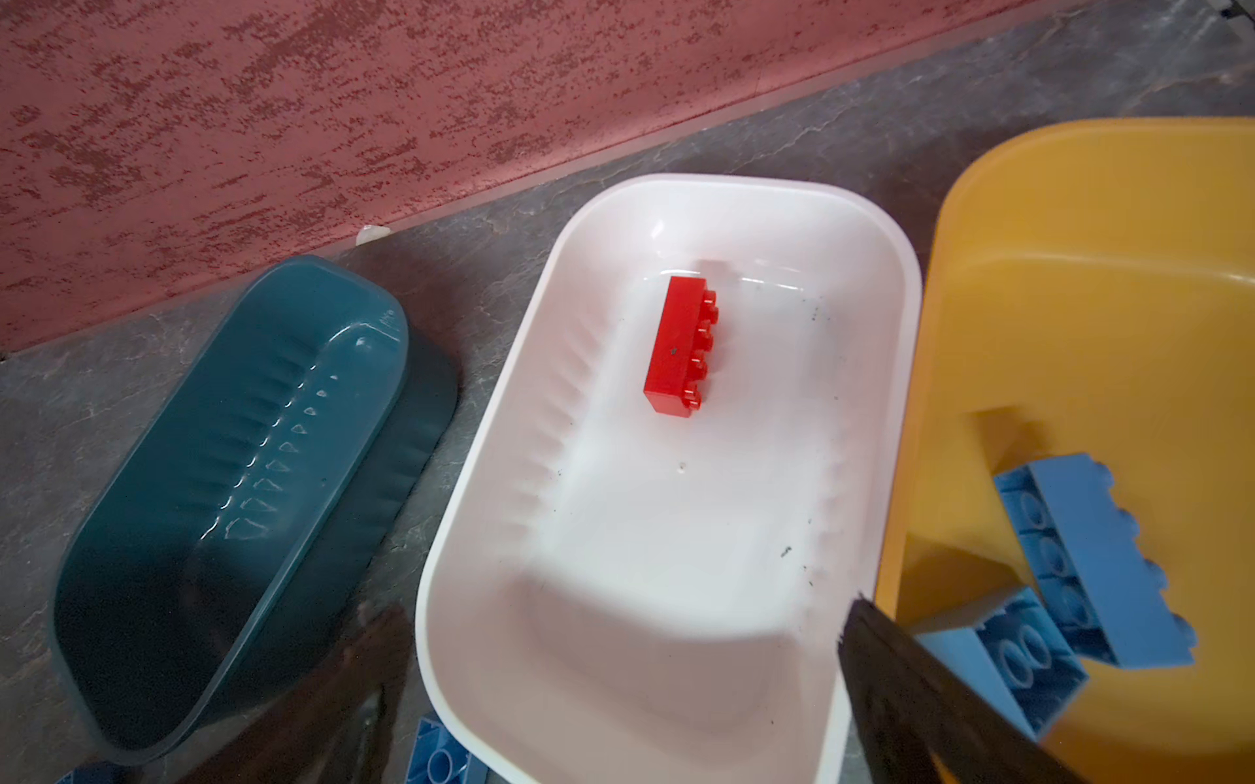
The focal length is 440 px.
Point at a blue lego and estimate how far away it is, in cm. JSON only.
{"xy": [1100, 586], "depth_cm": 14.7}
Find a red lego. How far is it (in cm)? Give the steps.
Position in the image: (682, 344)
Edge pixels: (669, 414), (696, 277)
Span in the image = sqrt((696 - 669)**2 + (414 - 277)**2) = 140 px
Physical span ~ 6.8 cm
Distance = focal length * physical span / span in the image = 440 * 6.8 / 140 = 21.4 cm
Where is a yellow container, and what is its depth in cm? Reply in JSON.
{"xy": [1087, 328], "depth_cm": 19.8}
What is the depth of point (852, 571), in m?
0.150
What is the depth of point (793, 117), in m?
0.290
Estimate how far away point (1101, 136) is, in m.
0.167
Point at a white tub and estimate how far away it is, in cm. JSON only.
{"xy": [651, 562], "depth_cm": 22.2}
